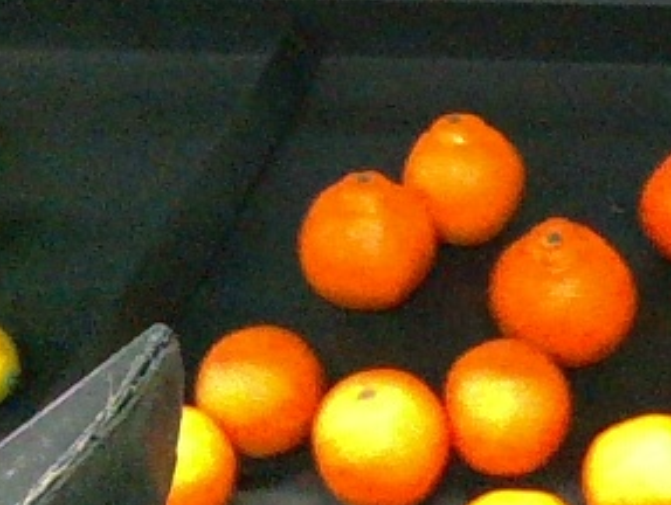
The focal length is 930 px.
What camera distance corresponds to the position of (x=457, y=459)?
57.0 cm

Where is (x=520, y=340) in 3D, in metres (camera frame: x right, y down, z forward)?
(0.118, 0.056, 0.592)

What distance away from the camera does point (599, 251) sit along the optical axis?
1.972 feet

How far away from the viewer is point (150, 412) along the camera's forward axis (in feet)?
0.317

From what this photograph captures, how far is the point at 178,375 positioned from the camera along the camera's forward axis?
0.105 m

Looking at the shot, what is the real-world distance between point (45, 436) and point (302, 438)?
521 millimetres

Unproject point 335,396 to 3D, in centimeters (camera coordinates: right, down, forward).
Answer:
(0.2, 8.3, 55.9)

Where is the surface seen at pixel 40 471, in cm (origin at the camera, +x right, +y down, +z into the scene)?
(-2.3, 1.7, 8.2)

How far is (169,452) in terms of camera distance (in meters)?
0.102

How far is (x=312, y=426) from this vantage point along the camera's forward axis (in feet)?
1.974

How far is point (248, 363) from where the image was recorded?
59.3cm

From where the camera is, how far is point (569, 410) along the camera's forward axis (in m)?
0.557

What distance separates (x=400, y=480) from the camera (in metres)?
0.529
